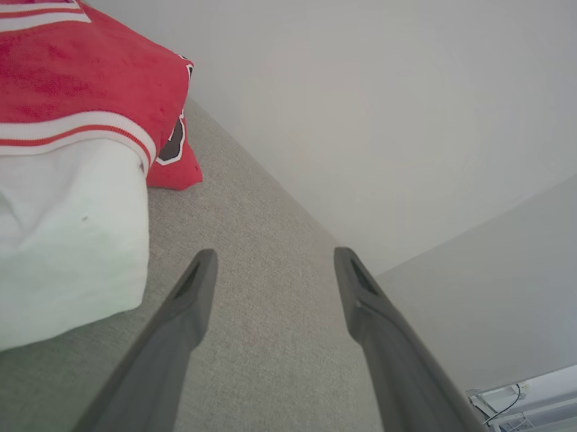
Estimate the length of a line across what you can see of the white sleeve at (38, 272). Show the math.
Physical size ≈ 8.6 cm
Endpoints: (21, 155), (48, 338)
Size in pixels = √((48 - 21)² + (338 - 155)²) = 185 px
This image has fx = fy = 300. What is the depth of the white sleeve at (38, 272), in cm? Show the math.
Depth = focal length · physical size / size in pixels = 300 · 8.6 / 185 = 13.9 cm
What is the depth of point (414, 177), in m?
0.604
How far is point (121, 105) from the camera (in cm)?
15.6
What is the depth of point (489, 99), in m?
0.513
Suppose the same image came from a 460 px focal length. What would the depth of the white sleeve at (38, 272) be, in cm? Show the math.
Depth = focal length · physical size / size in pixels = 460 · 8.6 / 185 = 21.4 cm
